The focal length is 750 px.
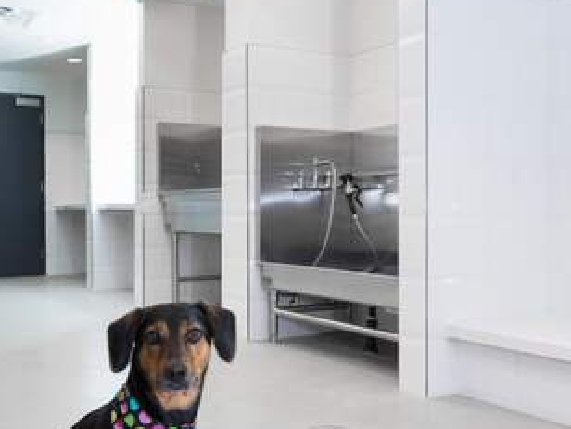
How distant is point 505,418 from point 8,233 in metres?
6.86

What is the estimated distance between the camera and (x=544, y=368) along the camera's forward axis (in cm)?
288

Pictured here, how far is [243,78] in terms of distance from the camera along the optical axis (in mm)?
4402

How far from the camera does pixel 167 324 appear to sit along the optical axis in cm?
114

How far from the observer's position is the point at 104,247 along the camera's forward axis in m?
7.22

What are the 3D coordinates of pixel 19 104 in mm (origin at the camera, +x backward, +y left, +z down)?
(-8467, 3086, -1277)

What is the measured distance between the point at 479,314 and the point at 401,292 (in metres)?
0.34

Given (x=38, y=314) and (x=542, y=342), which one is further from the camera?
(x=38, y=314)

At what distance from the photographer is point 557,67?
359cm

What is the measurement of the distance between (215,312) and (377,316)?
3003mm

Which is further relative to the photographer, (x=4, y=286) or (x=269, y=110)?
(x=4, y=286)

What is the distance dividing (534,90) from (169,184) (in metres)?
3.16

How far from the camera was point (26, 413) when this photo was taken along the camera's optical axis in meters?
2.72

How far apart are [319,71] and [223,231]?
1.12 meters

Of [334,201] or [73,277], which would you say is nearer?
[334,201]

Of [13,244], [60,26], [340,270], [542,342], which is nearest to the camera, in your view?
[542,342]

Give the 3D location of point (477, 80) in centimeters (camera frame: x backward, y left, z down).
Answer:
(-335, -79, -55)

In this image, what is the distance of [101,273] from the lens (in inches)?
283

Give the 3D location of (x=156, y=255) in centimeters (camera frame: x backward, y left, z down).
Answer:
(-587, 103, 32)

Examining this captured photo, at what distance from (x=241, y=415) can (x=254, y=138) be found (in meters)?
1.97

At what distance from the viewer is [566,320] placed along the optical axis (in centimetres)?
329

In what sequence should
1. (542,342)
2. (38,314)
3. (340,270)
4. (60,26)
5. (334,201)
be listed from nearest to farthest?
(542,342) < (340,270) < (334,201) < (38,314) < (60,26)

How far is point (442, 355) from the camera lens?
3199 mm
